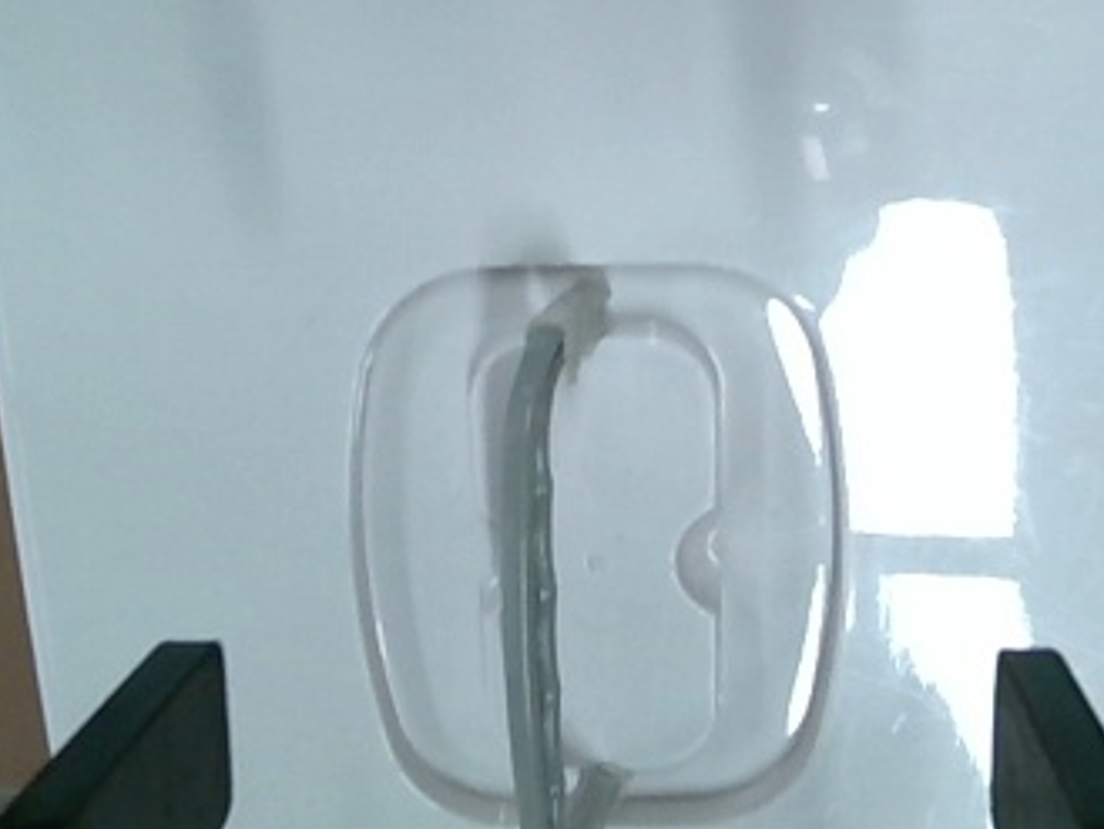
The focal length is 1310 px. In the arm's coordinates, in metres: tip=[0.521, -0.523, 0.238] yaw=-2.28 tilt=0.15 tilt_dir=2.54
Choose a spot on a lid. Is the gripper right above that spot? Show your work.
Lid: at (595, 303)
Going straight down, the gripper lands at: (631, 434)
Gap right in the image ≈ -0.006 m
Gap up in the image ≈ 0.027 m
Image right, in the arm's axes = (cos(yaw), sin(yaw)) = (cos(-2.28), sin(-2.28)) = (-0.651, -0.759)
Image up, in the arm's axes = (-sin(yaw), cos(yaw)) = (0.759, -0.651)
Move = gap right × image right + gap up × image up = -0.006 × (-0.651, -0.759) + 0.027 × (0.759, -0.651) = (0.024, -0.013) m
Target = tip + move = (0.521, -0.523) + (0.024, -0.013) = (0.545, -0.536) m
Distance to move = √(0.024² + (-0.013)²) = 0.027 m
Lined up (within 0.02 m)? 0.027 ≥ 0.02, so no
